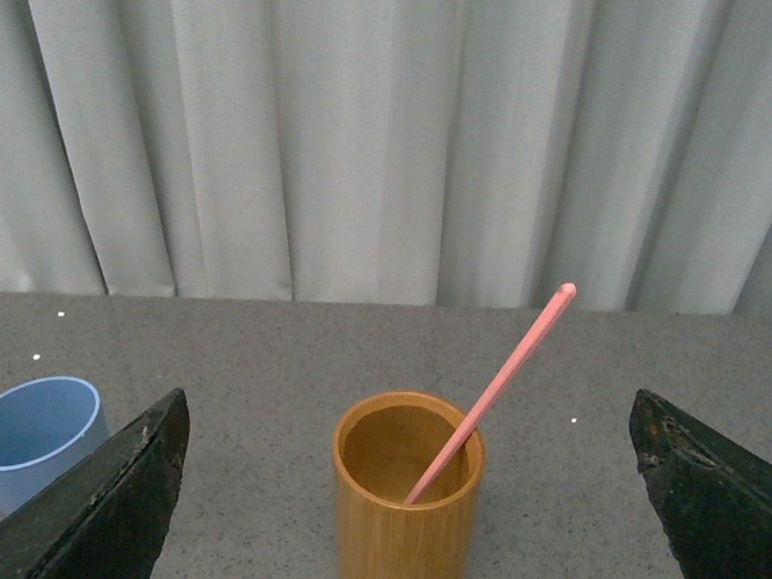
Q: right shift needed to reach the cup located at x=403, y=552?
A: Yes.
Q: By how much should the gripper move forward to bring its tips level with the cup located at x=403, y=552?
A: 9.2 centimeters.
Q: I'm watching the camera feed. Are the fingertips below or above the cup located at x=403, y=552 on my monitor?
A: Above.
